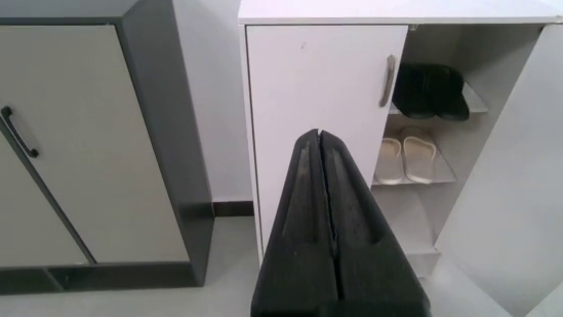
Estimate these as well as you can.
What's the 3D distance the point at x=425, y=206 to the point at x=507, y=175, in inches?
11.8 in.
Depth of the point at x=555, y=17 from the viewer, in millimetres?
448 mm.
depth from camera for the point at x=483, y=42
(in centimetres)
61.0 cm.
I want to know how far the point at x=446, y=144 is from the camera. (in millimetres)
749 mm.
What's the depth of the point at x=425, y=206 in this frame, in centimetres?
86.6 cm.
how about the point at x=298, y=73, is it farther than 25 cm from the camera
Yes.
